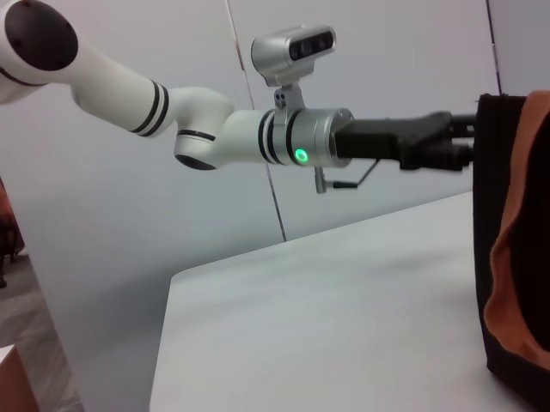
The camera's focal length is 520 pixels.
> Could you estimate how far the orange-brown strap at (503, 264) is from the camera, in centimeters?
Approximately 34.6cm
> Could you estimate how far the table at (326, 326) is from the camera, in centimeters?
Approximately 52.8cm
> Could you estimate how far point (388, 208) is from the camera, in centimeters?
Approximately 88.9cm
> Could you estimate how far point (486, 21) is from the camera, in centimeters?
Approximately 85.6cm
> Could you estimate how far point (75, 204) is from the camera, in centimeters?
Approximately 81.7cm
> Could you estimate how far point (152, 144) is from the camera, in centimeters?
Approximately 81.8cm
